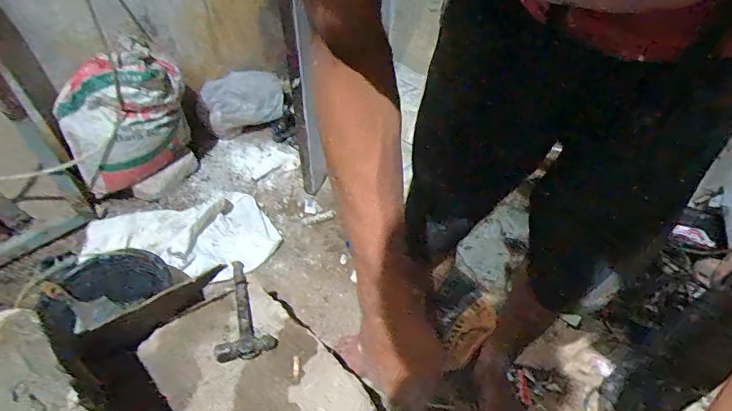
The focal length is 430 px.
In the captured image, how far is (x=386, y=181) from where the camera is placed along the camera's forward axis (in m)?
0.414

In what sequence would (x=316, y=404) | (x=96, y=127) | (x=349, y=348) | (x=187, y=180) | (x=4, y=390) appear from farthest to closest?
(x=187, y=180), (x=96, y=127), (x=349, y=348), (x=316, y=404), (x=4, y=390)

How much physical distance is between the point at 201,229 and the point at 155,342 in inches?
19.79

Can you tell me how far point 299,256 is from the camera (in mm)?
1206

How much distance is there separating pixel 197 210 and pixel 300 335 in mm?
676

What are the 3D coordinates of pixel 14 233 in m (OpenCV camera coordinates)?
(-1.065, 0.084, 1.317)

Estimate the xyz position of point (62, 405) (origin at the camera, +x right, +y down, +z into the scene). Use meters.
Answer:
(-0.323, 0.213, 0.463)

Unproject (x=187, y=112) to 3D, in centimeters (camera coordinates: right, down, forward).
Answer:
(-53.9, -28.2, 131.5)

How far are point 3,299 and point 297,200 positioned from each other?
2.922 feet

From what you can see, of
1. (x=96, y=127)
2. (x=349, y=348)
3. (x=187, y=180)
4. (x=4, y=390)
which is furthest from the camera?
(x=187, y=180)

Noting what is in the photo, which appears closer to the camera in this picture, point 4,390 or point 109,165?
point 4,390

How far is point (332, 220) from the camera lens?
1312 mm

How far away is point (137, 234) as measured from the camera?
121.6 cm

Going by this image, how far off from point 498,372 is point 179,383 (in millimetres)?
662

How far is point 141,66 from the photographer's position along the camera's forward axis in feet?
3.659

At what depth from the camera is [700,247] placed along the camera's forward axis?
3.486ft

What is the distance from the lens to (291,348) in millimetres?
766

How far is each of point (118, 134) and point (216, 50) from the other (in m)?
0.548

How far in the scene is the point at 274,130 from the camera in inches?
60.23

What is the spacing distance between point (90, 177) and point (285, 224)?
0.569 metres

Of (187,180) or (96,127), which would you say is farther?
(187,180)

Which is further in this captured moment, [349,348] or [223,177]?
[223,177]

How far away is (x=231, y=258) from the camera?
124.3cm
